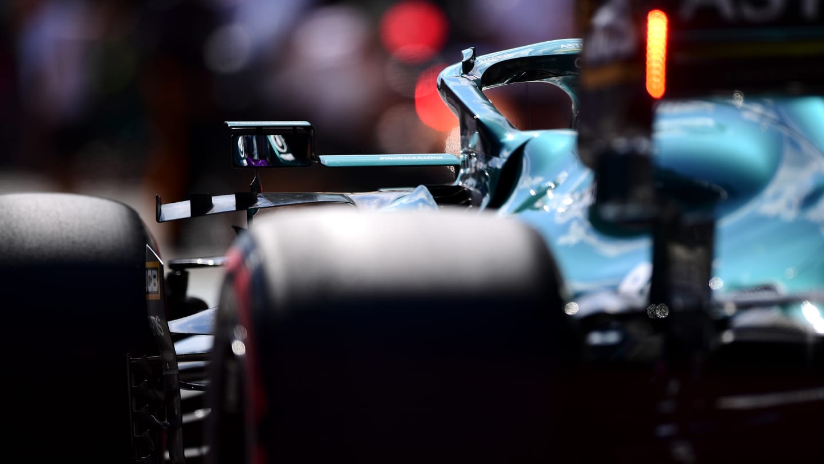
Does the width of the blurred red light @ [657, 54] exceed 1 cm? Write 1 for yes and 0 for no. 1
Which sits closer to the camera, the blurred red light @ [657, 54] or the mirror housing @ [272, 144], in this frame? blurred red light
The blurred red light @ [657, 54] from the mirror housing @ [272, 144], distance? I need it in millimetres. 1263
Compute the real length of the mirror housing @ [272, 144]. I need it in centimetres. 18
